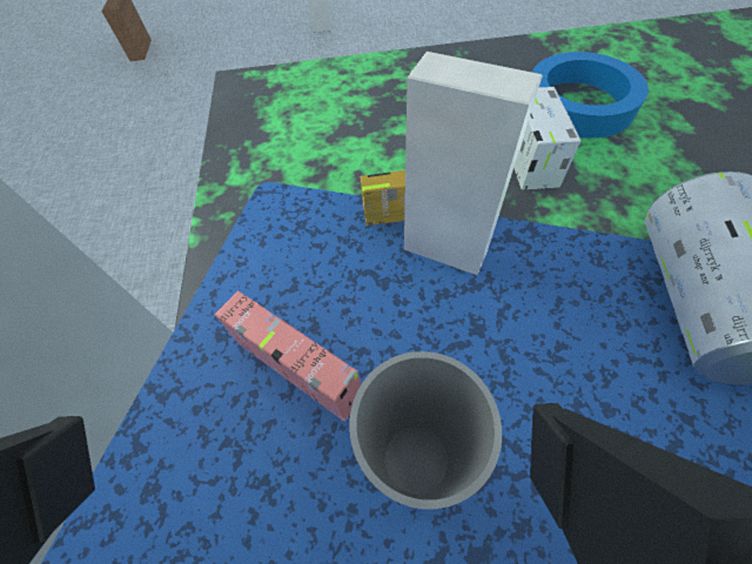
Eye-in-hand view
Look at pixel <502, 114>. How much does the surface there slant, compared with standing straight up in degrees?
Around 0°.
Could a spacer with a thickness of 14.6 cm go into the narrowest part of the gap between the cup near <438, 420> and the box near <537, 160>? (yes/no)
Yes.
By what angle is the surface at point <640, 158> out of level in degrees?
Around 0°.
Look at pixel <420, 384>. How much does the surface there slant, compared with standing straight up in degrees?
Around 5°.
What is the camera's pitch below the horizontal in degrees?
Around 58°.
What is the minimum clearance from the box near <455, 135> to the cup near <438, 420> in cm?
Around 10.8 cm.
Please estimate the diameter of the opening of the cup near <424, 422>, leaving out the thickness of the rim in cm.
Around 5.3 cm.
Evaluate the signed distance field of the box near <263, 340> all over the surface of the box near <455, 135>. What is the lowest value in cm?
Around 11.1 cm.
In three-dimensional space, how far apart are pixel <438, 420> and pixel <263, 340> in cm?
Around 10.8 cm.
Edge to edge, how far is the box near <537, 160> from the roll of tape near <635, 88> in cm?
Around 1.5 cm.
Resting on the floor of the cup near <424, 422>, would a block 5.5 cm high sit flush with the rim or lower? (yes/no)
Yes.
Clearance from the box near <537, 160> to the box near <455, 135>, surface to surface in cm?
Around 7.4 cm.
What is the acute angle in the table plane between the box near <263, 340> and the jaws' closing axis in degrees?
Around 36°.
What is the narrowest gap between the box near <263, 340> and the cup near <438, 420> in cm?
Around 2.1 cm.
